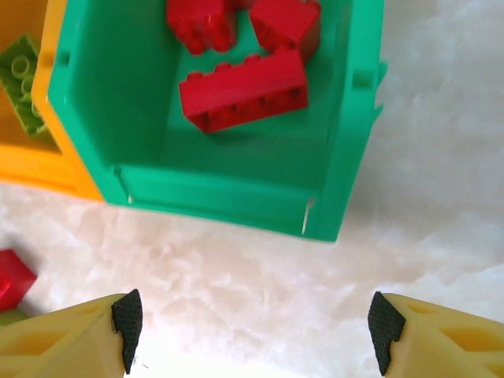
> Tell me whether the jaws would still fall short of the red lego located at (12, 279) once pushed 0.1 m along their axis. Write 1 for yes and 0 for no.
0
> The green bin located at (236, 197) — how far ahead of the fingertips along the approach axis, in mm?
57 mm
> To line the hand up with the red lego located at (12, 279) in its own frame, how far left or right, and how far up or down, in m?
0.153 m left and 0.062 m down
